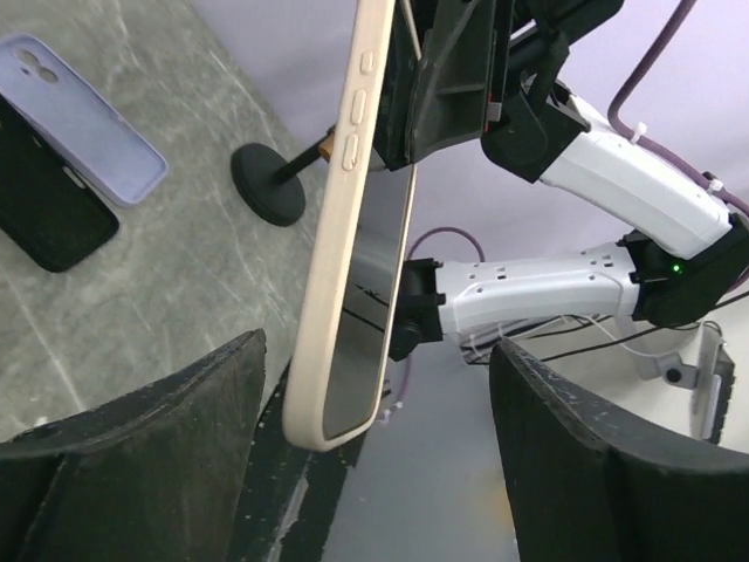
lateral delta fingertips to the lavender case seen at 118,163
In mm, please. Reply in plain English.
With respect to the gripper tips, the lateral displacement of the lavender case seen at 118,163 is 243 mm to the left.
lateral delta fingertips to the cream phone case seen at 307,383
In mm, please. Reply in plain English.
With respect to the gripper tips, the lateral displacement of the cream phone case seen at 307,383 is 23 mm to the left.
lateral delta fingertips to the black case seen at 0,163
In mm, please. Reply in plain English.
With respect to the gripper tips, the lateral displacement of the black case seen at 0,163 is 280 mm to the left.
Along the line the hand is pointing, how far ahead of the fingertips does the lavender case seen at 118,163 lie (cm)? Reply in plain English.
Along where the gripper points, the separation between its tips and the lavender case seen at 118,163 is 27.9 cm.
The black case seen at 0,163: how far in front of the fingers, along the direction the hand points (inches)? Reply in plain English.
The gripper's remaining advance to be level with the black case seen at 0,163 is 8.2 in.
